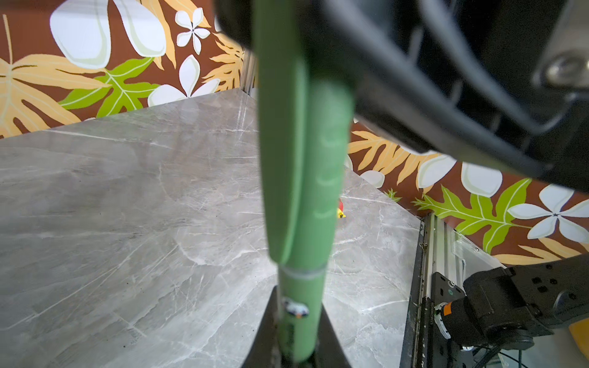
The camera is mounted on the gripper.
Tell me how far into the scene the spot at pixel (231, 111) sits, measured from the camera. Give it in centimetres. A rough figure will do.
62 centimetres
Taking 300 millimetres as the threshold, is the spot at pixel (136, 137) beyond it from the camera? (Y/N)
Y
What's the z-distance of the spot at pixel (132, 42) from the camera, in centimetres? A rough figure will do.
42 centimetres
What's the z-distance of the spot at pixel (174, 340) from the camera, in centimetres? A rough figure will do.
25 centimetres
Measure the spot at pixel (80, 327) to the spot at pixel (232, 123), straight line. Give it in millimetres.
465 millimetres
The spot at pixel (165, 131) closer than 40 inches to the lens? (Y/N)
Y
